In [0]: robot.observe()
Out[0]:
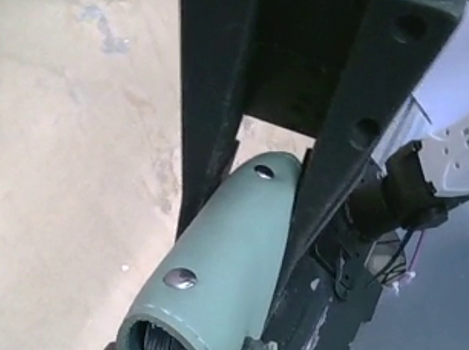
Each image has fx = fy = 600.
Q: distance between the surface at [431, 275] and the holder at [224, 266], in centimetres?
Measured point to point, the surface at [431, 275] and the holder at [224, 266] are 71.4 cm apart.
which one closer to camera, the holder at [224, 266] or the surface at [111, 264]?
Checking the holder at [224, 266] against the surface at [111, 264], the one with less depth is the holder at [224, 266].
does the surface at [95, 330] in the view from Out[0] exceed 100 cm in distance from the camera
no
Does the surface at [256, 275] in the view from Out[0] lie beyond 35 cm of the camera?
no
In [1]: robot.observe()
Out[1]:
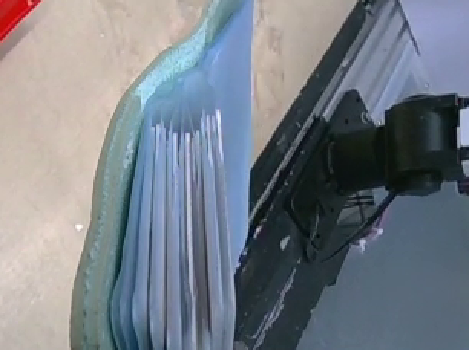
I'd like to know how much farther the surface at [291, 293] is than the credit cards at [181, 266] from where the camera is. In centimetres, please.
The additional distance from the camera to the surface at [291, 293], beyond the credit cards at [181, 266], is 47.8 cm.
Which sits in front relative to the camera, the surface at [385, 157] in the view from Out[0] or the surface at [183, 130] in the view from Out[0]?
Measured from the camera, the closer of the surface at [385, 157] in the view from Out[0] and the surface at [183, 130] in the view from Out[0] is the surface at [183, 130] in the view from Out[0].
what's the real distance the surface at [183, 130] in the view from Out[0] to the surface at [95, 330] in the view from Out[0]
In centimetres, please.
The Euclidean distance from the surface at [183, 130] in the view from Out[0] to the surface at [95, 330] in the view from Out[0] measures 33.1 cm.
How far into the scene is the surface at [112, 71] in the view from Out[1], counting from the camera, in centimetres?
The camera sees the surface at [112, 71] in the view from Out[1] at a depth of 45.4 cm.
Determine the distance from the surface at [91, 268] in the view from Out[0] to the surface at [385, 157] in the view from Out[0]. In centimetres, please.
The straight-line distance between the surface at [91, 268] in the view from Out[0] and the surface at [385, 157] in the view from Out[0] is 48.6 cm.
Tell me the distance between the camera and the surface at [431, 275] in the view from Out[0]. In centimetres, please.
Along the camera's viewing axis, the surface at [431, 275] in the view from Out[0] is 79.2 cm out.
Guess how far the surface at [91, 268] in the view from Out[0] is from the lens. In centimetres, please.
Judging by eye, the surface at [91, 268] in the view from Out[0] is 48.8 cm from the camera.
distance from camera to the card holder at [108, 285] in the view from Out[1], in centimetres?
Measured from the camera, the card holder at [108, 285] in the view from Out[1] is 8.2 cm away.
